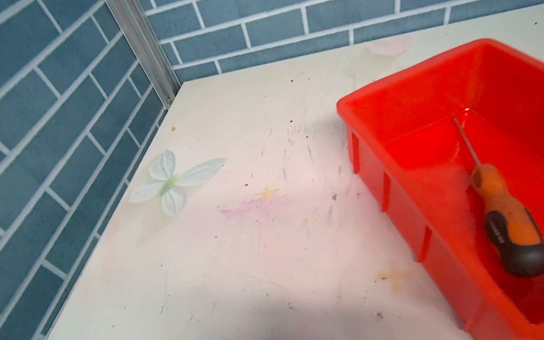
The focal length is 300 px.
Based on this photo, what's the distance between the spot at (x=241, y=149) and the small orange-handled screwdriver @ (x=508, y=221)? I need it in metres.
It's about 0.255 metres.
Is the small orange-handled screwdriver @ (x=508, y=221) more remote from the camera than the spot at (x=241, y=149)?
No
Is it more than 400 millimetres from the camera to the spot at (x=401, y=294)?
No
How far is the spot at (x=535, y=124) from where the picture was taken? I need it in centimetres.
Somewhere near 23.0 centimetres.
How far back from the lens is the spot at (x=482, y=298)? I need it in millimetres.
That's 133 millimetres.
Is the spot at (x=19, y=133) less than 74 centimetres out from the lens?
Yes
